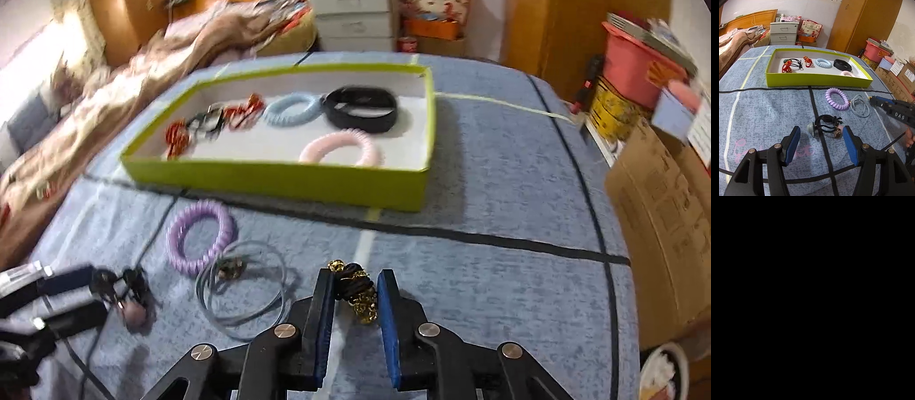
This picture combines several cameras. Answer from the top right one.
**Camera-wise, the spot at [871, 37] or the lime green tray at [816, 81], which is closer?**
Pretty sure it's the lime green tray at [816, 81].

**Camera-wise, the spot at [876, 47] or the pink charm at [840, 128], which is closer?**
Pretty sure it's the pink charm at [840, 128].

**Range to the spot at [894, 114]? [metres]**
0.115 m from the camera.

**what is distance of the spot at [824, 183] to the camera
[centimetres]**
About 8.0 cm from the camera.

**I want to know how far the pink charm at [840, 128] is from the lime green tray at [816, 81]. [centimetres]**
Approximately 10.6 cm.

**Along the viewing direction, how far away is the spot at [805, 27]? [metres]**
That's 1.195 m.

